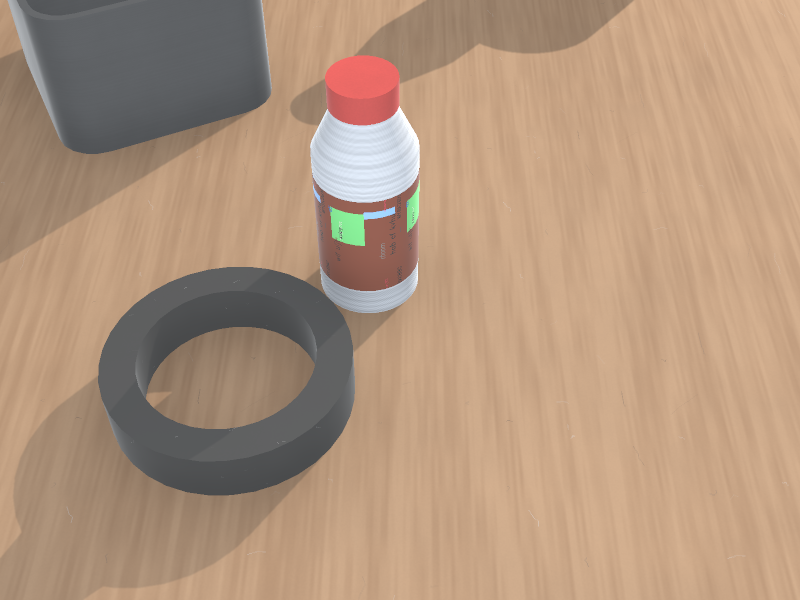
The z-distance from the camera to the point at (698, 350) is 47.4 cm.
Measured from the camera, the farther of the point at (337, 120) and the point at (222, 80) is the point at (222, 80).
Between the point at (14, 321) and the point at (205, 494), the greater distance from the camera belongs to the point at (14, 321).
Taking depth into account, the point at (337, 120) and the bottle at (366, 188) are 3.0 cm apart.
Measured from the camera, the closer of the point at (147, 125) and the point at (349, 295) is the point at (349, 295).
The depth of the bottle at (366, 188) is 43.5 cm.
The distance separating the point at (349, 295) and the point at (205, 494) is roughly 11.5 cm.
